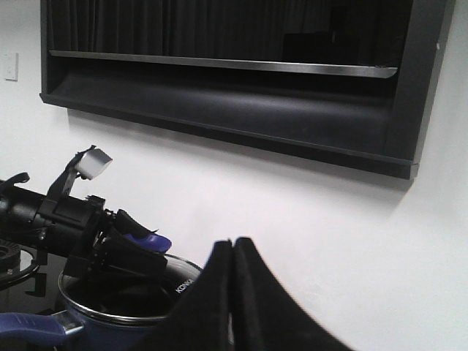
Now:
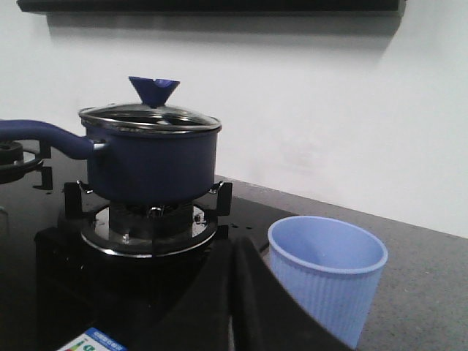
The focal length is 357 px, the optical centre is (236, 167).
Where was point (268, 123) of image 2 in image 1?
[272, 252]
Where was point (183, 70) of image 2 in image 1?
[189, 180]
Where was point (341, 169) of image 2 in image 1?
[347, 319]
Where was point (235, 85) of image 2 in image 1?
[240, 207]
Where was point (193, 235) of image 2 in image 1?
out of view
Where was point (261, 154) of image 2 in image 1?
hidden
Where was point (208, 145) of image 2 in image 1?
hidden
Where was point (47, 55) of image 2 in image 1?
[64, 141]
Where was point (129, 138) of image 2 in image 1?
[105, 325]
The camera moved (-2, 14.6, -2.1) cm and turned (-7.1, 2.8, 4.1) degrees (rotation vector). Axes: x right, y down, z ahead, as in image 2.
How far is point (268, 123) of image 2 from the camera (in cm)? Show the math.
Same point in image 1: (272, 252)
Lens distortion: small
With the camera's turn undone = (272, 252) rotated by (7.1, -2.8, -4.1) degrees = (258, 204)
Shift in y = 204 - 123 = 81 px
Pixels from centre = 204 - 167 = 37 px
Depth = (focal length * move down - pixels from centre * move ahead) / shift = (357 * 14.6 - 37 * (-2.1)) / 81 = (5212.2 - (-77.7)) / 81 = 5289.9 / 81 = 65.3 cm
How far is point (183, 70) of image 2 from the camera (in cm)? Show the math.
Same point in image 1: (189, 180)
Lens distortion: small
With the camera's turn undone = (189, 180) rotated by (7.1, -2.8, -4.1) degrees = (170, 140)
Shift in y = 140 - 70 = 70 px
Pixels from centre = 140 - 167 = -27 px
Depth = (focal length * move down - pixels from centre * move ahead) / shift = (357 * 14.6 - (-27) * (-2.1)) / 70 = (5212.2 - 56.7) / 70 = 5155.5 / 70 = 73.7 cm
